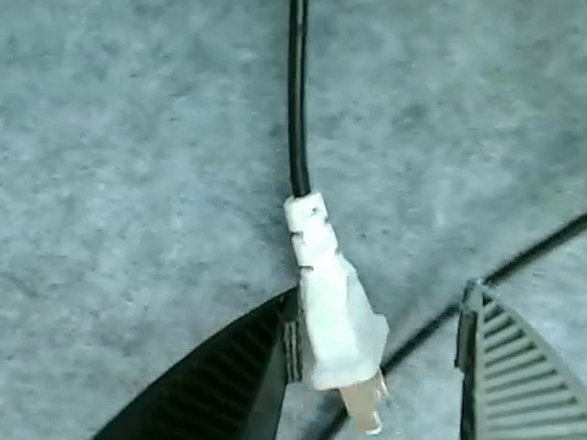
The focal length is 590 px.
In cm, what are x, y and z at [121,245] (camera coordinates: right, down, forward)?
(-3.8, 0.6, 13.2)

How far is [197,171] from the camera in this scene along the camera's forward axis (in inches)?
4.95

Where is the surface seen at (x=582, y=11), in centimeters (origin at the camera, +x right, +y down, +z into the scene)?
(5.6, -4.1, 11.2)

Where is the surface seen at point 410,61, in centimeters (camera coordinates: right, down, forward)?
(2.3, -3.2, 11.6)

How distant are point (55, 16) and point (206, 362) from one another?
0.071 meters

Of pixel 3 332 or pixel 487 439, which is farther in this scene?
pixel 3 332

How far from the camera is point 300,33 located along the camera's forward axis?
0.112 metres

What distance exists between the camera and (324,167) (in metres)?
0.124

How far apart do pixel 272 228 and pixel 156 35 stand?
4.5 cm

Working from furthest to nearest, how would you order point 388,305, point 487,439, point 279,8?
point 388,305 → point 279,8 → point 487,439

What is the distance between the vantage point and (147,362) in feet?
0.467

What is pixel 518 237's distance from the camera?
128mm

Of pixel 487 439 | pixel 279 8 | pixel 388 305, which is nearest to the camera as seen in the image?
pixel 487 439

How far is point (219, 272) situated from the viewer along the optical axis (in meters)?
0.134

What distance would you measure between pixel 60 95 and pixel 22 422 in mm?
82

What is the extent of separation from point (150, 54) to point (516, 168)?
3.10 inches

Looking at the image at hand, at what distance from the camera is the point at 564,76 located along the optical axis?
0.116 m

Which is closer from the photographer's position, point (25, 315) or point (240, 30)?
point (240, 30)

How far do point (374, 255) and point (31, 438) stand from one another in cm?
9.7

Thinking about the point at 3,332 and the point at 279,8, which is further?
the point at 3,332

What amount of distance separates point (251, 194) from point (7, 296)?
0.060 m

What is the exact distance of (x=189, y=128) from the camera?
12.3cm

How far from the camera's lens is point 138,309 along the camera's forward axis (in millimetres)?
137
